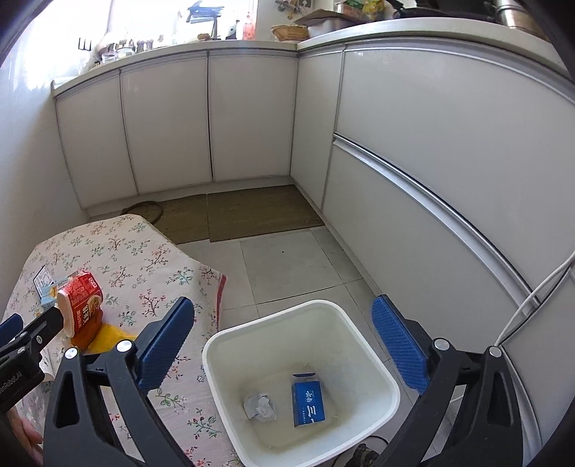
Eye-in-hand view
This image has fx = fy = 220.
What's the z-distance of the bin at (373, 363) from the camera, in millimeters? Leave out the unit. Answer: 259
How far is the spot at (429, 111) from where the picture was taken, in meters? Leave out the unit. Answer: 0.309
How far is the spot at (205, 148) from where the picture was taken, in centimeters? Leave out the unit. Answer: 92.3
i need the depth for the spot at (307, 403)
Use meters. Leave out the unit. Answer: 0.371
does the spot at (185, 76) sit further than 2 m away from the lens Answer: No
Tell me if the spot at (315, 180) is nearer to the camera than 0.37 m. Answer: No
